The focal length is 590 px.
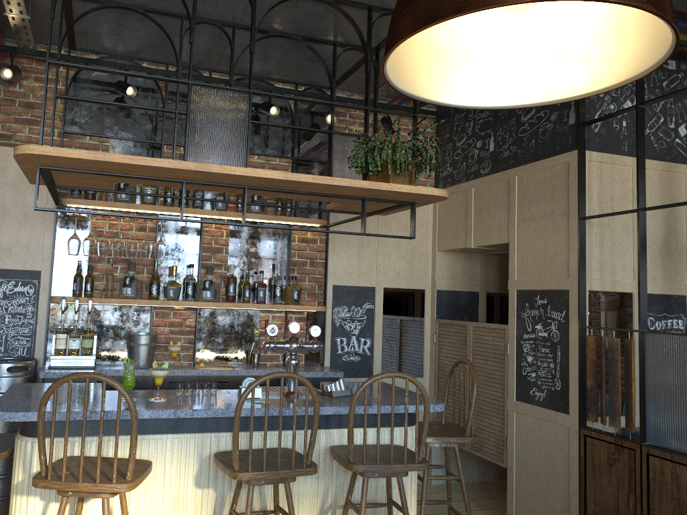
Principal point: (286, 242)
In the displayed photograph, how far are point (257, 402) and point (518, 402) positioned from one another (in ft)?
6.64

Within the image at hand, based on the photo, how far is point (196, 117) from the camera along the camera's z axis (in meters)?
3.24

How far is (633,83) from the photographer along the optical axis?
391 centimetres

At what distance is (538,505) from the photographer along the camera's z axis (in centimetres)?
383

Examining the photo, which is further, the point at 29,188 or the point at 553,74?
the point at 29,188

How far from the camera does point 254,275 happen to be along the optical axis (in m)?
4.75

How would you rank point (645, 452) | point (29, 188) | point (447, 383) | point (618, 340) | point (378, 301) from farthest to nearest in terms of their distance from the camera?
point (378, 301), point (29, 188), point (447, 383), point (618, 340), point (645, 452)

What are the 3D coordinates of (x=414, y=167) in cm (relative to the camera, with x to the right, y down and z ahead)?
(72, -42, 335)

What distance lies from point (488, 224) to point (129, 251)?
9.12ft

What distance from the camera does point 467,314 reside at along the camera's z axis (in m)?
5.23

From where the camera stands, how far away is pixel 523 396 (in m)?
4.03

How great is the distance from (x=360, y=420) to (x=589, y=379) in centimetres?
143

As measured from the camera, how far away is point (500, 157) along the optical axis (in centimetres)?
446

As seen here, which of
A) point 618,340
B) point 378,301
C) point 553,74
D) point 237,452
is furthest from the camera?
point 378,301

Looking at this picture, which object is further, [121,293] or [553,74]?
[121,293]

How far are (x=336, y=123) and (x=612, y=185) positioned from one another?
7.25 feet

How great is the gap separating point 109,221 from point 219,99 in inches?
64.3

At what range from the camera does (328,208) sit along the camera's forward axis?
403cm

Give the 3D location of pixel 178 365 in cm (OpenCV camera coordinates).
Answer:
(-83, 94, 452)

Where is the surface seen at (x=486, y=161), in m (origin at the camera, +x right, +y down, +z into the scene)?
(1.55, -0.63, 4.63)

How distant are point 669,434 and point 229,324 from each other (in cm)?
293

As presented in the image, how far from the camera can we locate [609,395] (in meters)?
3.36
